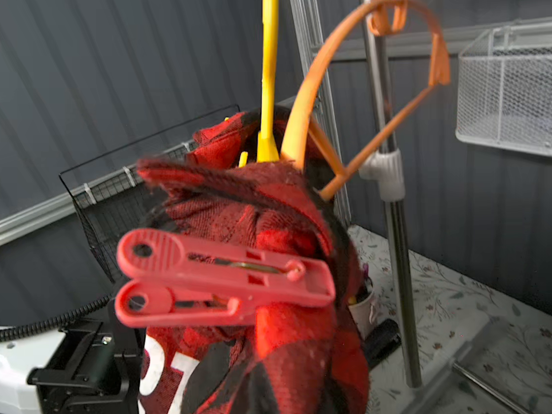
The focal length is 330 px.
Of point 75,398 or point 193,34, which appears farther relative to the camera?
point 193,34

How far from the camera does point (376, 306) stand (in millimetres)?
602

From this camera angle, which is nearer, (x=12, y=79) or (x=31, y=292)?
(x=12, y=79)

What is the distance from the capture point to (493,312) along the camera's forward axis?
2.021 feet

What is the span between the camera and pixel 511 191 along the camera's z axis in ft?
1.81

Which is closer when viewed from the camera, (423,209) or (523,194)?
(523,194)

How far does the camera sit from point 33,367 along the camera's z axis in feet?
0.92

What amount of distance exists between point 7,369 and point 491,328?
666mm

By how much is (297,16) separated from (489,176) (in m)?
0.53

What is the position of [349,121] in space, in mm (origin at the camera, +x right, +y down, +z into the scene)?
(184, -200, 819)

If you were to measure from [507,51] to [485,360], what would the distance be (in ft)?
1.48

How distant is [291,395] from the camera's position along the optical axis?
0.07 m

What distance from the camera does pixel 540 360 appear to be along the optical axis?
1.712 feet

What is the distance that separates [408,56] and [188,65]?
43.5 cm

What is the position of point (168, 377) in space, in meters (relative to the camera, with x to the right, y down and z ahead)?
(-0.049, 0.072, 0.154)

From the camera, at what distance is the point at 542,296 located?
584 millimetres

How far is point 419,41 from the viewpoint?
0.57m

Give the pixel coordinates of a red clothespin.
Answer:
(223, 282)
